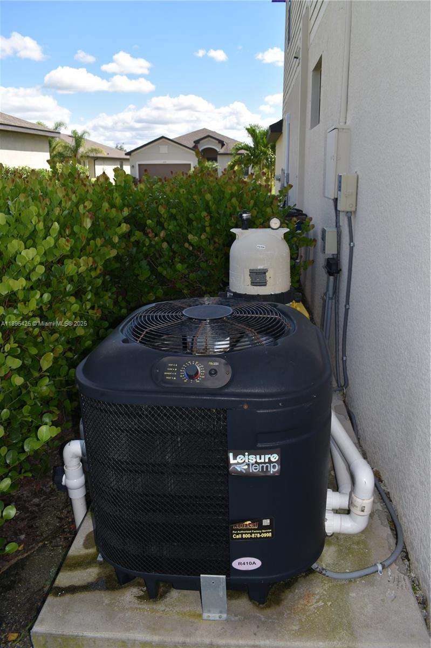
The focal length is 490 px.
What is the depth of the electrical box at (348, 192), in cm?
294.0
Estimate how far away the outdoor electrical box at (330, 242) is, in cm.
362.8
